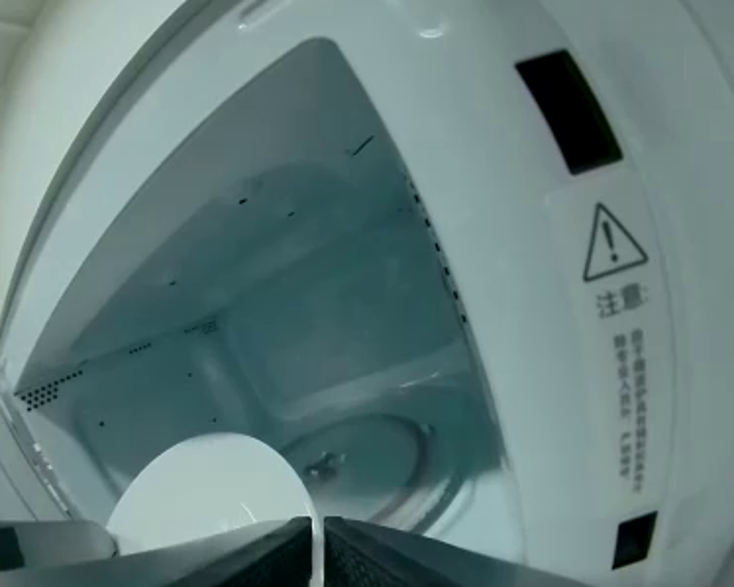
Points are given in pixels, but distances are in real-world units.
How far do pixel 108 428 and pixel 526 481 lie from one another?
305 millimetres

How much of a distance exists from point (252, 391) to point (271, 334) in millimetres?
89

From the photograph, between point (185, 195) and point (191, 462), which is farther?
point (191, 462)

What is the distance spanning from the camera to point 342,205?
0.24 meters

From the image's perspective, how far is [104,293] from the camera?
0.354 ft

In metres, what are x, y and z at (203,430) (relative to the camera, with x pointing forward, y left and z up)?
(0.291, 0.194, -0.158)

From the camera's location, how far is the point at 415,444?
21.0 cm

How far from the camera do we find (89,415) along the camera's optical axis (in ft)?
0.56

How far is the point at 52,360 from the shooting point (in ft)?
0.42

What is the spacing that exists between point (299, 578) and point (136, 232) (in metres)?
0.13

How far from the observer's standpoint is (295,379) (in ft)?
1.22

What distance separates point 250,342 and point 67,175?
1.079ft

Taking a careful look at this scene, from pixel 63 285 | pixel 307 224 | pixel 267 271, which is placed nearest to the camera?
pixel 63 285

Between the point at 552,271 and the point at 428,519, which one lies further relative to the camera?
the point at 428,519

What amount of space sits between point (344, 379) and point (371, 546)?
293mm

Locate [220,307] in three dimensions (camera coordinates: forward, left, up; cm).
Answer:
(34.8, 18.3, -1.2)

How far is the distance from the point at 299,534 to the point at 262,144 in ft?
0.41

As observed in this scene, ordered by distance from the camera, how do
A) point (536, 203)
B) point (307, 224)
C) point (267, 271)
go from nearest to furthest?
point (536, 203)
point (307, 224)
point (267, 271)

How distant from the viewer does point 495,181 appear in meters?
0.05

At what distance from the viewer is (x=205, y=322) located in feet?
1.15

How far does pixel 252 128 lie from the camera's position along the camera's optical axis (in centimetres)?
7.1

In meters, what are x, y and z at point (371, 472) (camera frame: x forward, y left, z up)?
(0.193, -0.007, -0.130)

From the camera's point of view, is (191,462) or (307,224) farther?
(307,224)
